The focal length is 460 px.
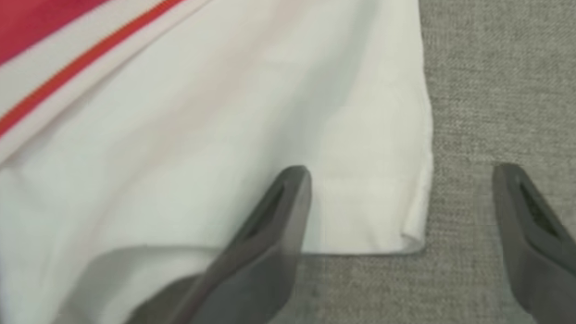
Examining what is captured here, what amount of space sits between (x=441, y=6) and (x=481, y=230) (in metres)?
0.068

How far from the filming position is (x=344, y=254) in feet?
0.353

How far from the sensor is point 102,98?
12.2 cm

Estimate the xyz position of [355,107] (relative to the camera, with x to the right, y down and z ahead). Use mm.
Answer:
(17, -14, 116)

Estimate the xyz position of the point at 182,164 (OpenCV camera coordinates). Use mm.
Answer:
(-23, 0, 108)

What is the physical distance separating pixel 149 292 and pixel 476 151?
0.271 feet

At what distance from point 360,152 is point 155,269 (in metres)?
0.052

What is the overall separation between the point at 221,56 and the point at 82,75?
3.3 cm

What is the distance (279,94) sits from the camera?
0.110 meters

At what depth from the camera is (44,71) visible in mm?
122

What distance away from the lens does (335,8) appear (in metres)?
0.118

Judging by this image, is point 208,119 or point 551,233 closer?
point 551,233

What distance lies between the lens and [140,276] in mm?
105

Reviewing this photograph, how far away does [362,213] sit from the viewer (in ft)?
0.353

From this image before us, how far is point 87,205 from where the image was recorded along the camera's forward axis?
0.366ft

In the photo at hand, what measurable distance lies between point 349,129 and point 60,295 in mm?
71

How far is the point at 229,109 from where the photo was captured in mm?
111

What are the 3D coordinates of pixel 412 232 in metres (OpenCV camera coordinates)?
(0.029, 0.017, 0.103)

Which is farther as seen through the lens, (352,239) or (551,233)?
(352,239)

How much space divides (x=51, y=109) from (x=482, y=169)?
4.17 inches

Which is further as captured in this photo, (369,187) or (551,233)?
(369,187)
